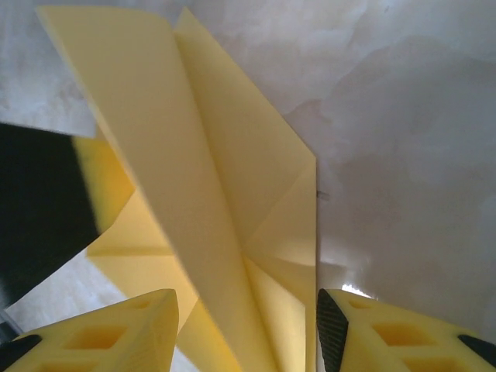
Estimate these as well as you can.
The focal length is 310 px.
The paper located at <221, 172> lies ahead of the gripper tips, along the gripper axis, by 6 centimeters.
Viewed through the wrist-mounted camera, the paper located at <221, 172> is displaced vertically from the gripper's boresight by 2 centimeters up.
